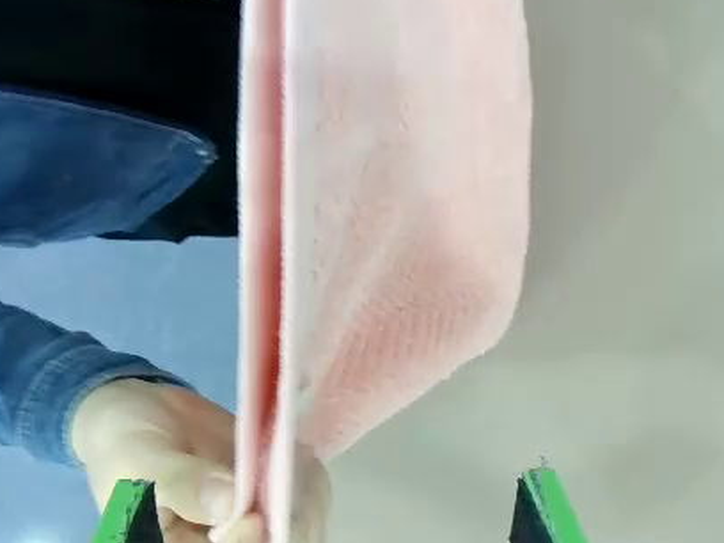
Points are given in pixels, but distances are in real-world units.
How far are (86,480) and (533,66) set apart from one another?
2.121m

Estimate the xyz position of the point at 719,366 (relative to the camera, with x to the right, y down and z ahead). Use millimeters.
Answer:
(329, 82, 526)

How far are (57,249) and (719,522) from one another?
6.861 ft

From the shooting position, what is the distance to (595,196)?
55.8 centimetres

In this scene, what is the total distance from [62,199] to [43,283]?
5.991ft

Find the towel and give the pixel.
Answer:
(378, 178)

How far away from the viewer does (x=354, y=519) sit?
687mm

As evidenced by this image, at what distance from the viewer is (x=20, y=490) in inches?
88.30

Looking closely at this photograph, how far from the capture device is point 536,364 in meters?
0.594

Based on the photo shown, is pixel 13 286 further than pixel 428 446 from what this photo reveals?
Yes

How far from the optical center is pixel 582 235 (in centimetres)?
56.6

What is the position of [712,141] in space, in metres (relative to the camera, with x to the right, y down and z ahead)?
(0.312, -0.120, 0.511)

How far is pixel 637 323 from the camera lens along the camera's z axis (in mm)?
553

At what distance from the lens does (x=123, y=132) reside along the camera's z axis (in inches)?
20.63

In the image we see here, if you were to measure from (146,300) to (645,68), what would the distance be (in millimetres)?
1680

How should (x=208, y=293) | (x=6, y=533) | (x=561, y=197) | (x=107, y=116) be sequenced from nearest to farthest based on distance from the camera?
1. (x=107, y=116)
2. (x=561, y=197)
3. (x=208, y=293)
4. (x=6, y=533)

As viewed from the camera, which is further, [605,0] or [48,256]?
[48,256]

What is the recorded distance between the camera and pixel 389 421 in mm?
658
